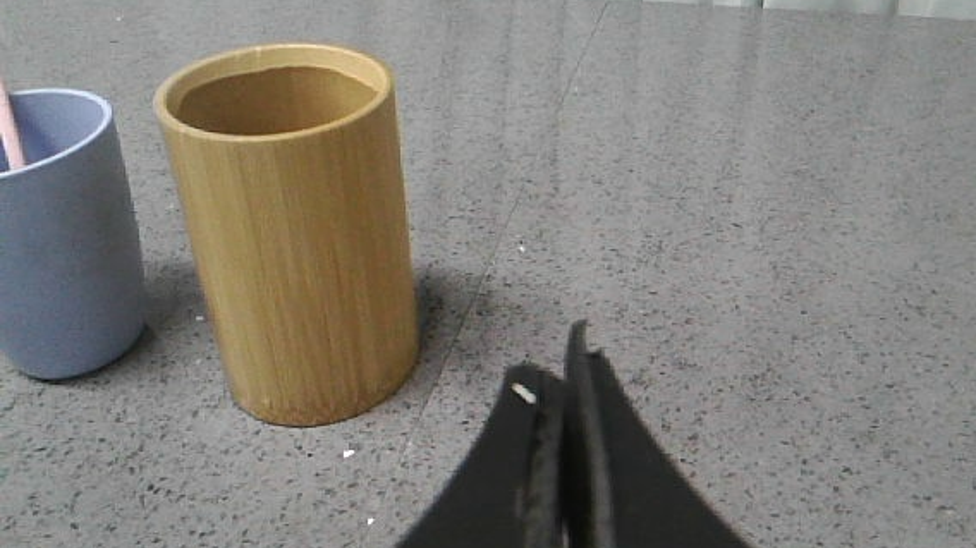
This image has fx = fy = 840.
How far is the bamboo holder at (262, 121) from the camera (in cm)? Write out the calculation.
Actual size ≈ 15.1 cm
Edges: (261, 47), (357, 414)
Size in the image = √((357 − 261)² + (414 − 47)²) = 379 px
Distance from the camera = focal length × actual size / size in the image = 840 × 15.1 / 379 = 33.5 cm
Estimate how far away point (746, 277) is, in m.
0.420
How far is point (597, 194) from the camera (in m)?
0.488
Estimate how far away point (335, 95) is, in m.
0.342
